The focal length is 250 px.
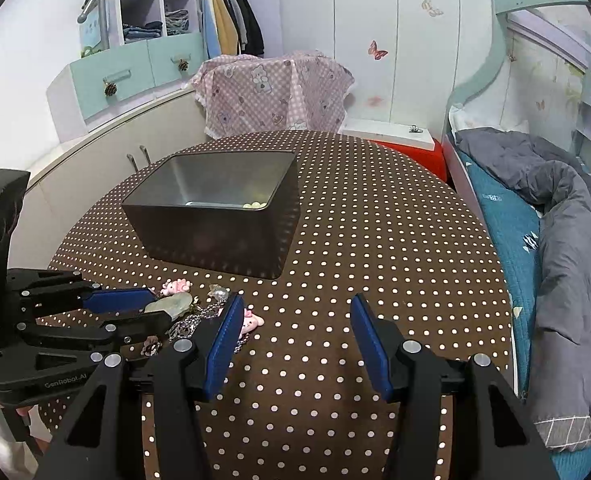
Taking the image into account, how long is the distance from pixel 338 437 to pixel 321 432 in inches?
0.41

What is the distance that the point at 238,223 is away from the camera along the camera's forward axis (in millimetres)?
162

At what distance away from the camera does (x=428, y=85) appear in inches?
46.45

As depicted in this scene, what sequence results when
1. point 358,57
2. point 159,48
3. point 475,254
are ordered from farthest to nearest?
1. point 358,57
2. point 159,48
3. point 475,254

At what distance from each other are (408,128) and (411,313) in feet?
5.046

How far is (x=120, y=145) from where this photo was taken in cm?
66.5

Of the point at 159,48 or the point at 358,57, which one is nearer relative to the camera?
the point at 159,48

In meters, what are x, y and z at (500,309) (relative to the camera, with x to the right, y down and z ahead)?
(0.173, 0.059, 0.152)

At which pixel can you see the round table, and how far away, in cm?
(378, 256), 20.9 cm

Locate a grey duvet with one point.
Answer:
[560,235]

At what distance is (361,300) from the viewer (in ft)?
0.355

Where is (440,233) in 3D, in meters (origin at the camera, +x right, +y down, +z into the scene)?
(0.147, -0.006, 0.224)

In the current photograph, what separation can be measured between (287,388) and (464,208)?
0.273 meters

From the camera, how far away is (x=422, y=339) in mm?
148

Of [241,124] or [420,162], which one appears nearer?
[241,124]

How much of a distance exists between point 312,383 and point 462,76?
1.747 meters

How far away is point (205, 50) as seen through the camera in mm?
947

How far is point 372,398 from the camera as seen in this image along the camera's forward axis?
123 millimetres

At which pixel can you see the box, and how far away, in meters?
(216, 191), 0.265 meters

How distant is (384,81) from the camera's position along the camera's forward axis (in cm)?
127.3
